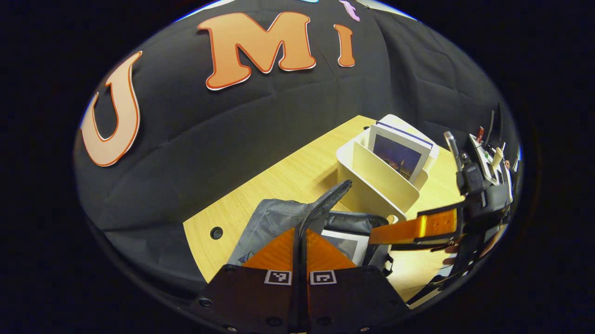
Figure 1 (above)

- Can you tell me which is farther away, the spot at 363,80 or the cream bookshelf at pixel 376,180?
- the spot at 363,80
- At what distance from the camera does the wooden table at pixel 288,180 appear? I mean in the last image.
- 562 mm
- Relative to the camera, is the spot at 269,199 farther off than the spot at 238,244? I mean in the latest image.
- yep
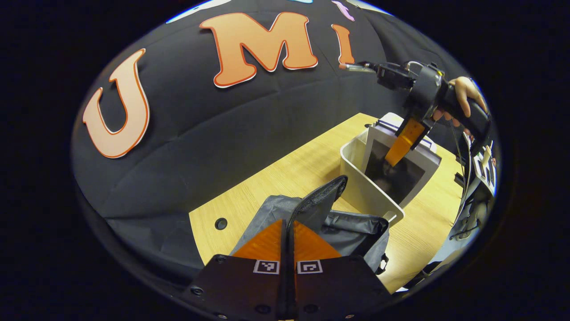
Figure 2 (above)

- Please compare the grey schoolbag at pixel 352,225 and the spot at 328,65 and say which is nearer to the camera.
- the grey schoolbag at pixel 352,225
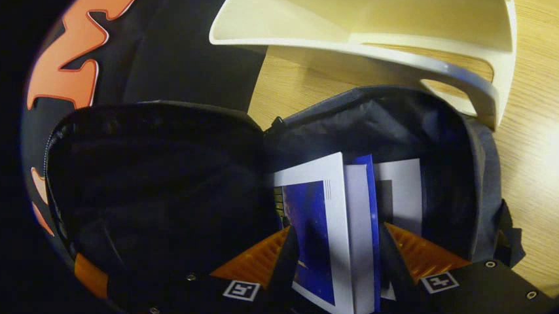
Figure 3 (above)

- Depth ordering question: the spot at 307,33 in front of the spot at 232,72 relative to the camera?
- yep
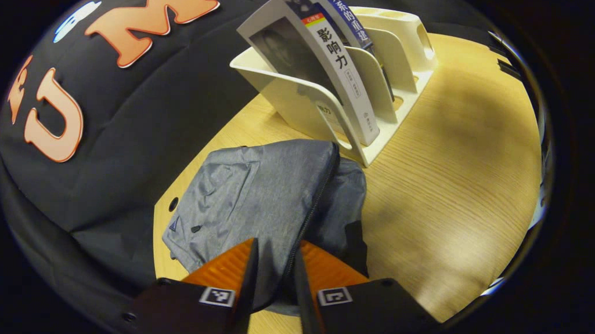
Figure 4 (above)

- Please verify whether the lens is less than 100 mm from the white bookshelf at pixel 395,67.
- nope
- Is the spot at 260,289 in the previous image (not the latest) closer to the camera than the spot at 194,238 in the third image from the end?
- yep
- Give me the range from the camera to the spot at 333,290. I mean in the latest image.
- 65 mm
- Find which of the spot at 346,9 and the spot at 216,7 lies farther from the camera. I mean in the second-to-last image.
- the spot at 216,7
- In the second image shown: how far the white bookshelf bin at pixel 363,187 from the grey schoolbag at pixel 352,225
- 115 mm
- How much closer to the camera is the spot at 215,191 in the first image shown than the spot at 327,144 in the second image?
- 167 mm
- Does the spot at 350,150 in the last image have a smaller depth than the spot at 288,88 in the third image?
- yep
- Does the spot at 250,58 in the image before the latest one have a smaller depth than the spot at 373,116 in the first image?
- yep
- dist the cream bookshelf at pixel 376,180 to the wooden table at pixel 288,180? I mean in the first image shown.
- 317 mm
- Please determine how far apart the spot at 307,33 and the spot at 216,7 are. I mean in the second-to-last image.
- 299 mm
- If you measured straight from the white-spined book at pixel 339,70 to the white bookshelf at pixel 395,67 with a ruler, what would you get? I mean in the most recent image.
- 163 mm
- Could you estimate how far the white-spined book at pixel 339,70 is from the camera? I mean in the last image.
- 170 mm
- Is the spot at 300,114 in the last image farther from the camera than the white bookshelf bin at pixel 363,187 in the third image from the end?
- nope
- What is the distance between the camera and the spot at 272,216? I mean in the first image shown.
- 422 mm
